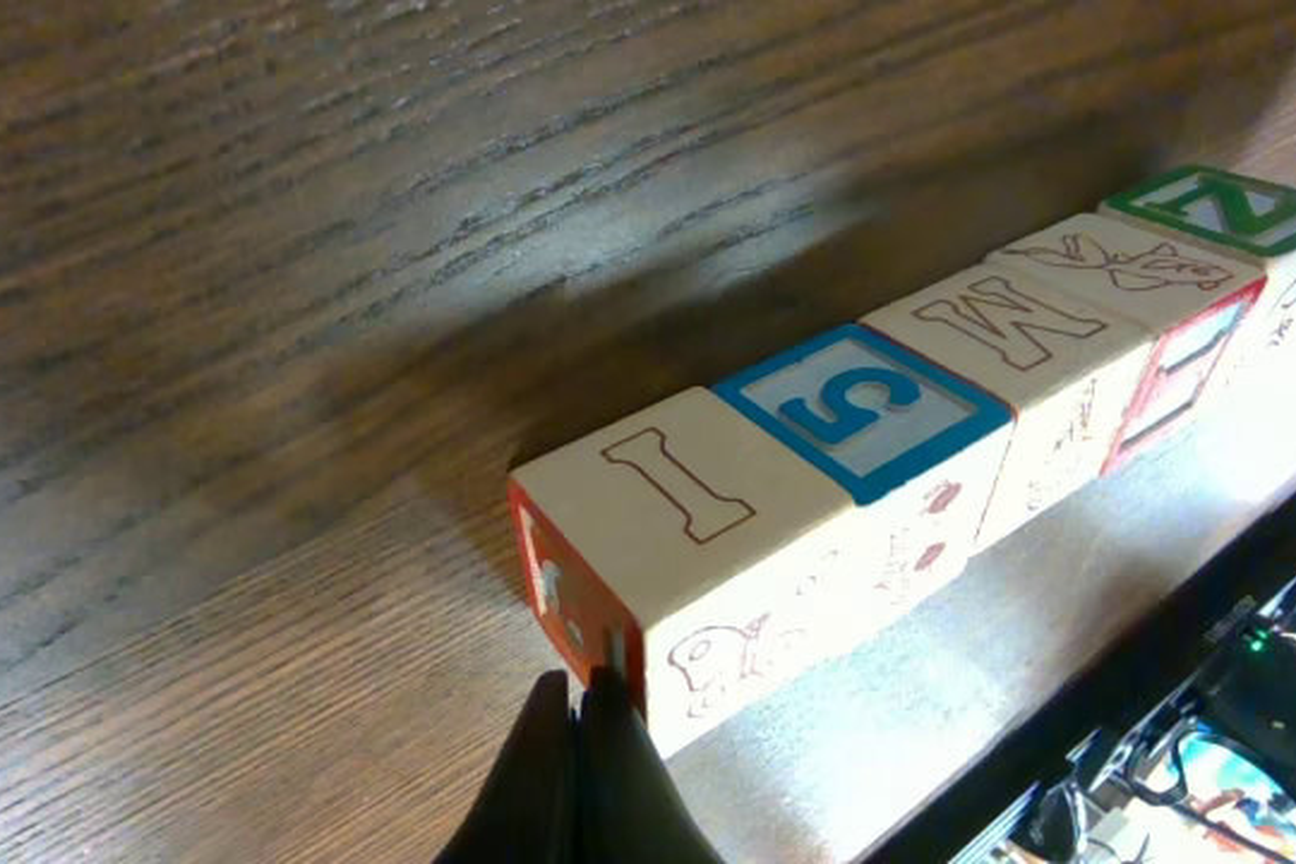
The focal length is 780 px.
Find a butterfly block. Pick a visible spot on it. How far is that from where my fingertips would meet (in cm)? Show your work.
Where the fingertips would meet: pixel (578, 709), depth ≈ 9.5 cm
Butterfly block: pixel (1155, 279), depth ≈ 12.3 cm
Forward = object depth - fingertip depth = 12.3 - 9.5 = 2.8 cm
Right of the fingertips ≈ 9.2 cm
Down from the fingertips ≈ -5.8 cm
Distance = √(forward² + right² + down²) = √(2.8² + 9.2² + (-5.8)²) = 11.2 cm
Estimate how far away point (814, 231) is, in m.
0.106
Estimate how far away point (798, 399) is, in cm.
10.4
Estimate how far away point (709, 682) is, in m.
0.091
